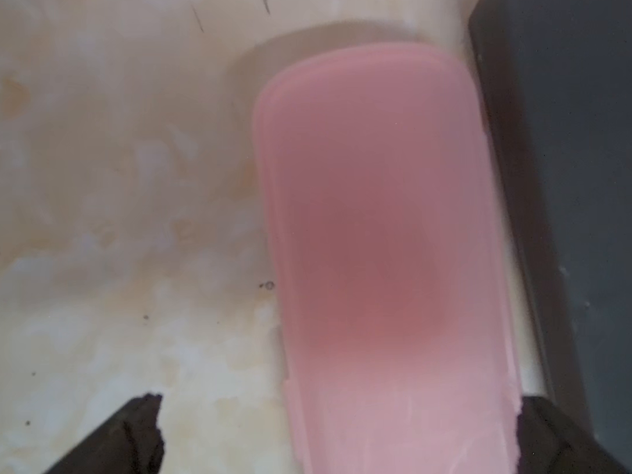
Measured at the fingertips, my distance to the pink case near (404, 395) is 5.8 centimetres.
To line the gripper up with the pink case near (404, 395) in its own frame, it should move 2.6 centimetres right and 3.8 centimetres down.
